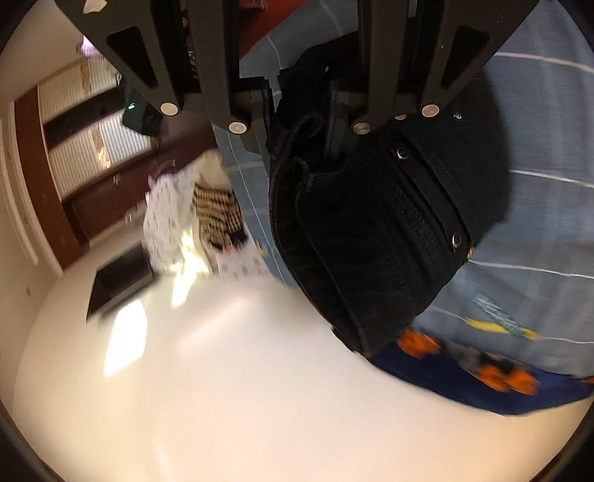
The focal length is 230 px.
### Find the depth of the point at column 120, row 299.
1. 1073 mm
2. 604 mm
1

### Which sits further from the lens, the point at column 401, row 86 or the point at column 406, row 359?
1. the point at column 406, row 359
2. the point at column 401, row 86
1

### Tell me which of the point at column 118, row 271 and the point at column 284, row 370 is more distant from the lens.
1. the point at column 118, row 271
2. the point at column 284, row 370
1

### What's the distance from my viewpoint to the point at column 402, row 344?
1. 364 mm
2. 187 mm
1

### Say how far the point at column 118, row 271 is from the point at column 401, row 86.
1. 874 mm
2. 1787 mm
2

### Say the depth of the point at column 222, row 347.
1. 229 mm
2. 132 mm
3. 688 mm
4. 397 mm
3

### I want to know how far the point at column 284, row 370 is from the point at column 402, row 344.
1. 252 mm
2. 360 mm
2

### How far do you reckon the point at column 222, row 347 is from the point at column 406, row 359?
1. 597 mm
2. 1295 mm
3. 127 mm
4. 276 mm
1

